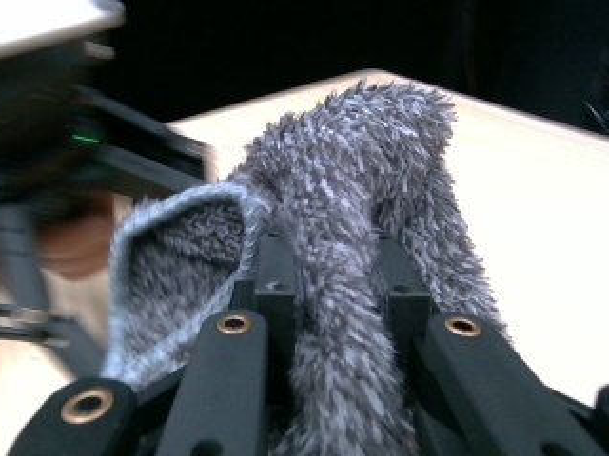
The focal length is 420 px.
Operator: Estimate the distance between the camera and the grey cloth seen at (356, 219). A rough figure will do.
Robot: Maybe 9 centimeters.
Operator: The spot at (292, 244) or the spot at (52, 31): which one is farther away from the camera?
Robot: The spot at (52, 31) is deeper.
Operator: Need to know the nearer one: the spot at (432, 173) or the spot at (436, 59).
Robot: That's the spot at (432, 173).
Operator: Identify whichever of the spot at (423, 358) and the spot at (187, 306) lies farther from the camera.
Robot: The spot at (187, 306) is the farther one.
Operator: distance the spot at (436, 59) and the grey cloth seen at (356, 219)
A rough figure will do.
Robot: Somewhere around 154 centimeters.
